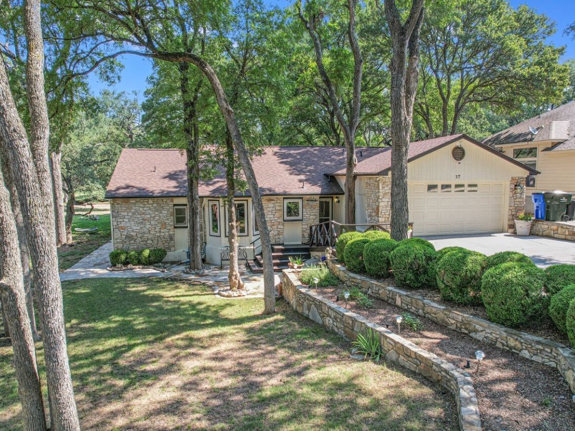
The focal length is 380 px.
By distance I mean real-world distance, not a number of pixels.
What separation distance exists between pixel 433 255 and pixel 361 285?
1.87 metres

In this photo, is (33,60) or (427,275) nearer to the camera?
(33,60)

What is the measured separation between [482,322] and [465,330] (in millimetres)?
380

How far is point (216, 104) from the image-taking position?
429 inches

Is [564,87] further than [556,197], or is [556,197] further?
[564,87]

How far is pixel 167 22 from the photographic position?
36.4 feet

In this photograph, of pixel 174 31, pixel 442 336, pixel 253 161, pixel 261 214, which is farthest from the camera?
pixel 253 161

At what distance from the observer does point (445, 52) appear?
2093 cm

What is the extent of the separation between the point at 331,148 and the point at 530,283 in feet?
49.9

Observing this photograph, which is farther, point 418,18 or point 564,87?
point 564,87

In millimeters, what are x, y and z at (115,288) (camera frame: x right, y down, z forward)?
(-5168, 2183, 11273)

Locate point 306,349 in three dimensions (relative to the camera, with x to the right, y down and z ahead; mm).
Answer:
(324, 2316, 6509)

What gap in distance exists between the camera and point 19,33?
36.1 ft

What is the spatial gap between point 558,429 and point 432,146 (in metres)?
11.2

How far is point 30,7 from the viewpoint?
13.4 feet

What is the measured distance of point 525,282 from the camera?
5109 millimetres

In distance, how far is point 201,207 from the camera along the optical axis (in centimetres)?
1507

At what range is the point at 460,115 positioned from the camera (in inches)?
1214

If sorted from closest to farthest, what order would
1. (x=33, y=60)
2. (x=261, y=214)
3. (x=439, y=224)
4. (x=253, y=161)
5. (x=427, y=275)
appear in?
(x=33, y=60)
(x=427, y=275)
(x=261, y=214)
(x=439, y=224)
(x=253, y=161)

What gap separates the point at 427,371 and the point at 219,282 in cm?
815

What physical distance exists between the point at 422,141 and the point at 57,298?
1498cm

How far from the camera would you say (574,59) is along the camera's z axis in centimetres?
3603

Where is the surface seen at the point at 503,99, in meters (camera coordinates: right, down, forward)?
(12.33, -6.66, 21.56)
